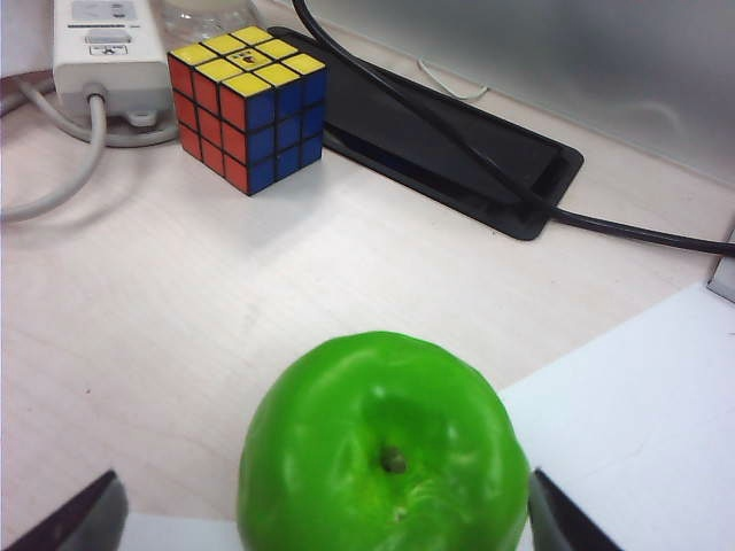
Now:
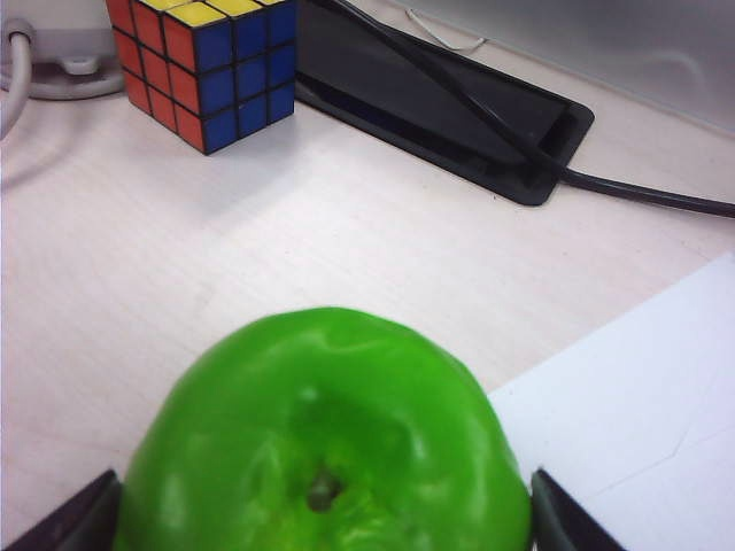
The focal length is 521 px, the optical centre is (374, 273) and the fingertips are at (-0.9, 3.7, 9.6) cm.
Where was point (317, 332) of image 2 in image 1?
[373, 350]
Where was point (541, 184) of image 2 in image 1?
[534, 221]
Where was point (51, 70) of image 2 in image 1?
[117, 122]
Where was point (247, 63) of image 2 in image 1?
[286, 121]
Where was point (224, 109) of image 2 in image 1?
[265, 159]
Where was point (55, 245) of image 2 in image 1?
[129, 272]
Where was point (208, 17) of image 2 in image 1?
[257, 88]
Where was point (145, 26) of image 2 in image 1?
[203, 92]
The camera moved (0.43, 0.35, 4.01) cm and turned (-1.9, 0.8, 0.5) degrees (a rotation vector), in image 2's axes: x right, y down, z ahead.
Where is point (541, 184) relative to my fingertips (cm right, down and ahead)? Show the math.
Match in image 1: (534, 221)
Lens distortion: small
Corrected for the turn = (534, 221) rotated by (1.9, -0.8, -0.5) degrees = (526, 202)
Shift in y = 202 - 184 = 18 px
Pixels from centre = 202 - 273 = -71 px
Depth = (focal length * move down - pixels from centre * move ahead) / shift = (521 * 0.35 - (-71) * 4.01) / 18 = (182.35 - (-284.71)) / 18 = 467.06 / 18 = 25.9 cm
Right of the camera = (x - centre x) * depth / focal length = (541 - 374) * 25.9 / 521 = 8.3 cm
Down from the camera = (y - centre y) * depth / focal length = (184 - 273) * 25.9 / 521 = -4.4 cm
Offset = (right, down, depth) - fingertips = (8.3, -4.4, 25.9) - (-0.9, 3.7, 9.6) = (9.2, -8.1, 16.3) cm
Is that point where the fingertips would close? no
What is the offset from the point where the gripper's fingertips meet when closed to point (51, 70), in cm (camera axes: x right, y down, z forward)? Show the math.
Match in image 1: (117, 122)
Lens distortion: small
Corrected for the turn = (117, 122) rotated by (1.9, -0.8, -0.5) degrees = (104, 104)
Shift in x = 104 - 51 = 53 px
Pixels from centre = 104 - 374 = -270 px
Depth = (focal length * move right - pixels from centre * move ahead) / shift = (521 * 0.43 - (-270) * 4.01) / 53 = (224.03 - (-1082.7)) / 53 = 1306.73 / 53 = 24.7 cm
Right of the camera = (x - centre x) * depth / focal length = (51 - 374) * 24.7 / 521 = -15.3 cm
Down from the camera = (y - centre y) * depth / focal length = (70 - 273) * 24.7 / 521 = -9.6 cm
Offset = (right, down, depth) - fingertips = (-15.3, -9.6, 24.7) - (-0.9, 3.7, 9.6) = (-14.4, -13.3, 15.1) cm
Is that point where the fingertips would close? no
